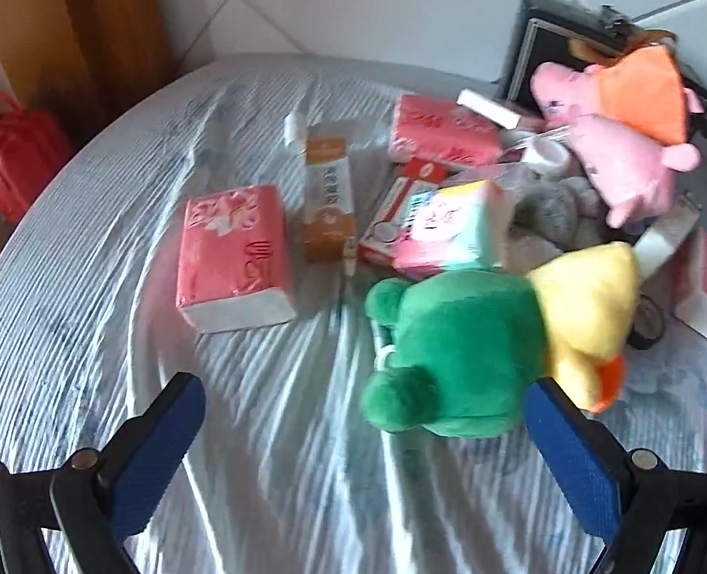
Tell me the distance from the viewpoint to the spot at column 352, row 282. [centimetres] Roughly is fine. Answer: Maybe 33 centimetres.
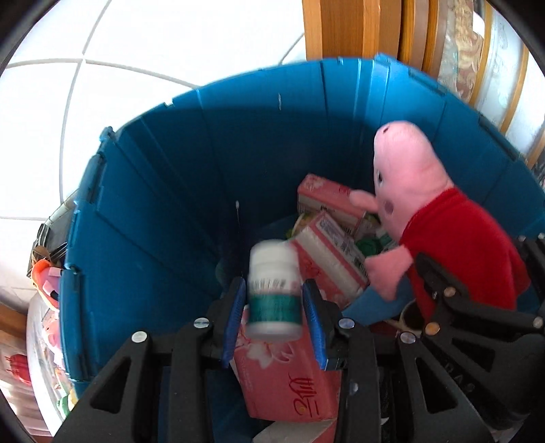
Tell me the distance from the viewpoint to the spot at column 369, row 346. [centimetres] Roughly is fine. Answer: Maybe 6 centimetres.
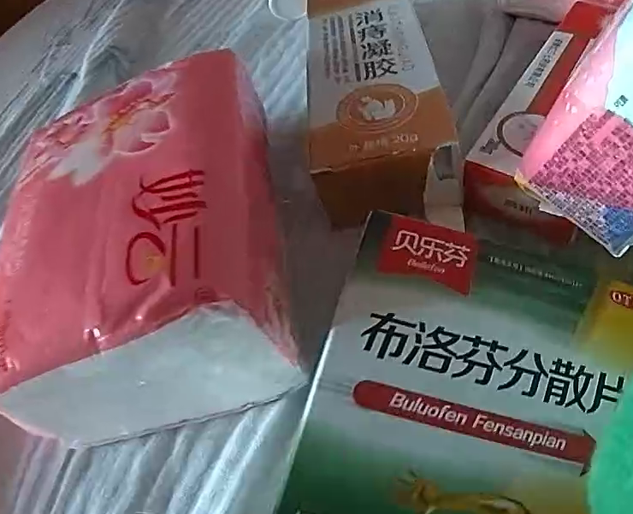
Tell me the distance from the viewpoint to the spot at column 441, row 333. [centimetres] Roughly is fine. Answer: Maybe 14 centimetres.
